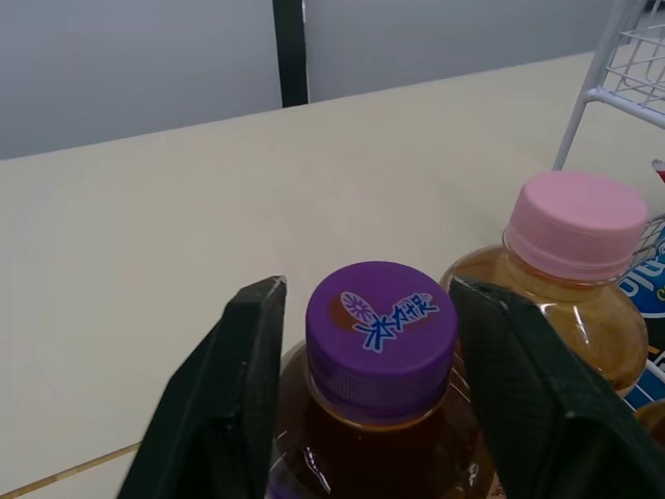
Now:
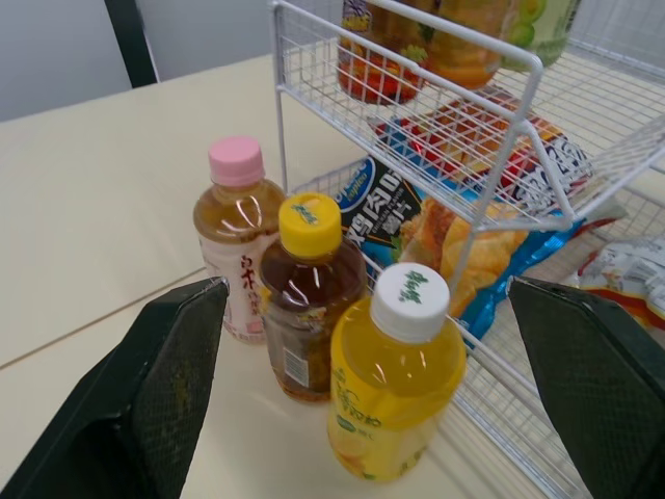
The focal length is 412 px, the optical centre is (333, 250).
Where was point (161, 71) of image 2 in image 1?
[313, 92]
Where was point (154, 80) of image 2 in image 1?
[305, 101]
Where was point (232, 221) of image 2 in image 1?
hidden
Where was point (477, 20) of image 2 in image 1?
out of view
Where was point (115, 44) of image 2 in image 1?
[275, 59]
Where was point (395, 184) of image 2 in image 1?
out of view
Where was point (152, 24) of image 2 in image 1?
[314, 42]
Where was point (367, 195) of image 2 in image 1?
out of view
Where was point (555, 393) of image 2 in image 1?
on the gripper
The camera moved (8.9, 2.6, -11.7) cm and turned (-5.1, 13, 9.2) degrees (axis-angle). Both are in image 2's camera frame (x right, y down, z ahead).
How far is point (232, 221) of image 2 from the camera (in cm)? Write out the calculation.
Match in image 1: hidden, so can't triangulate
Depth ≈ 23.9 cm
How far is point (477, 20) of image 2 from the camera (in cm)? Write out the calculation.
Match in image 1: out of view, so can't triangulate
Depth ≈ 25.4 cm
